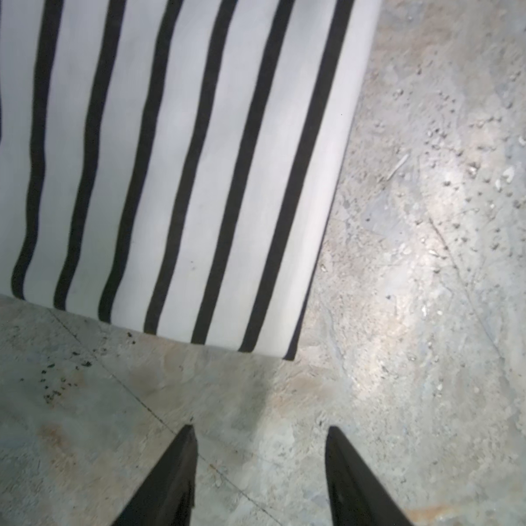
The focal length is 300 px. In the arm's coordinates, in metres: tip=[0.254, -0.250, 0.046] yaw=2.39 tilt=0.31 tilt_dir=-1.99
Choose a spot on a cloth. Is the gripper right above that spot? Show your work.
Cloth: pixel (95, 154)
Where the gripper would land: (267, 372)
Offset right in the picture ~ -0.071 m
Offset up in the picture ~ 0.089 m
Picture right, in the arm's axes = (cos(yaw), sin(yaw)) = (cos(2.39), sin(2.39)) = (-0.731, 0.683)
Picture up, in the arm's axes = (-sin(yaw), cos(yaw)) = (-0.683, -0.731)
Move = offset right * picture right + offset up * picture up = -0.071 * (-0.731, 0.683) + 0.089 * (-0.683, -0.731) = (-0.009, -0.114) m
New position = tip + move = (0.254, -0.250) + (-0.009, -0.114) = (0.245, -0.364) m
Distance to move = sqrt((-0.009)**2 + (-0.114)**2) = 0.114 m
Lined up (within 0.02 m)? 0.114 >= 0.02, so no
